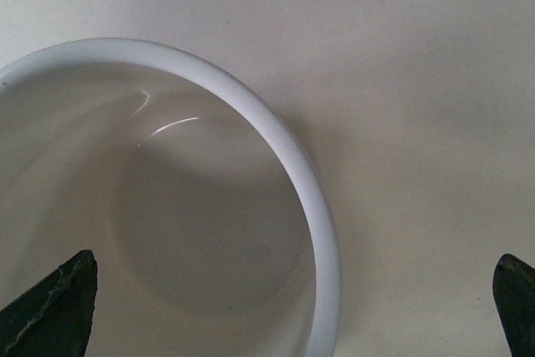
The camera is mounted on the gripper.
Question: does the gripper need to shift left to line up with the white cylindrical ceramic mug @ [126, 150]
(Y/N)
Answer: Y

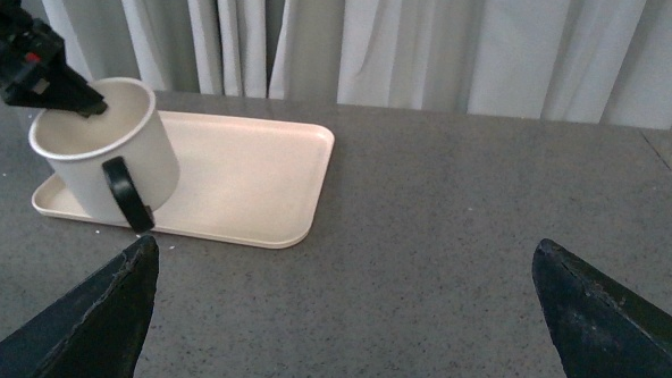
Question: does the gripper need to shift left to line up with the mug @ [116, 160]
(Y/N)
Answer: Y

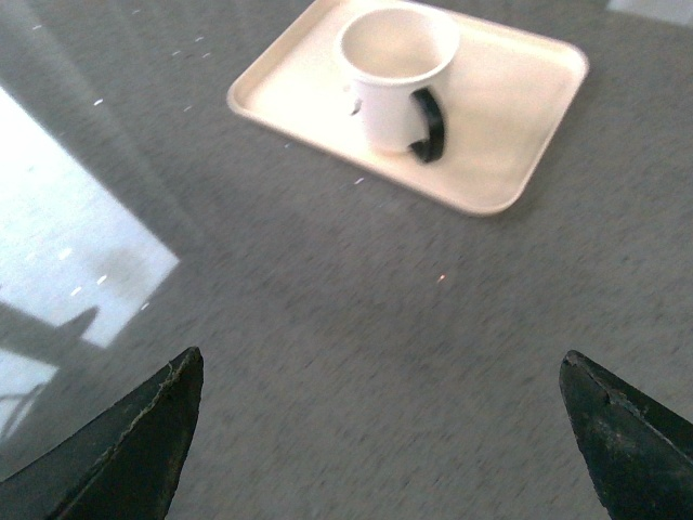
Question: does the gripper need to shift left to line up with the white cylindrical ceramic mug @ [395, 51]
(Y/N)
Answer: N

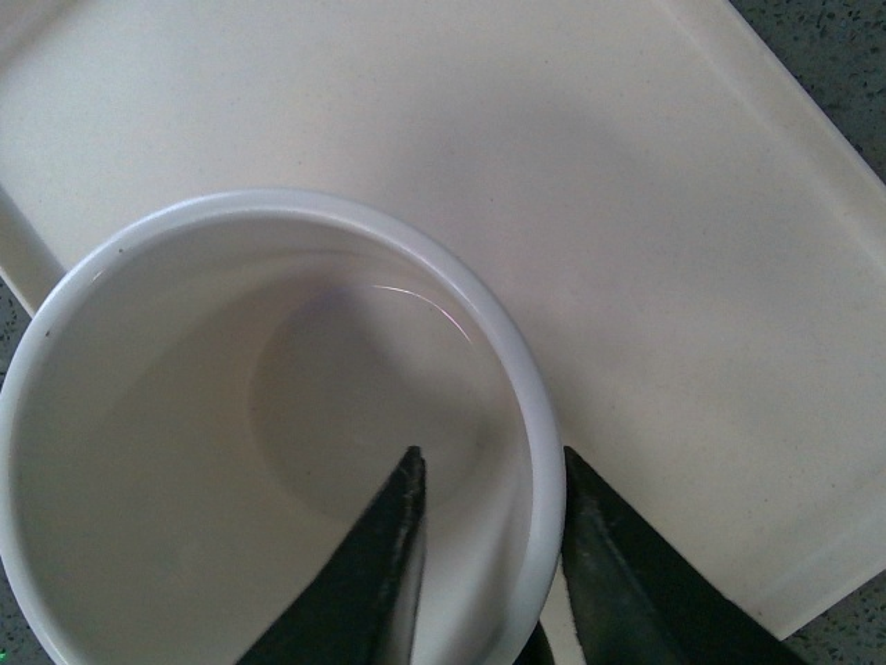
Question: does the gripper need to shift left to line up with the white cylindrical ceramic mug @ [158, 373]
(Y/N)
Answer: Y

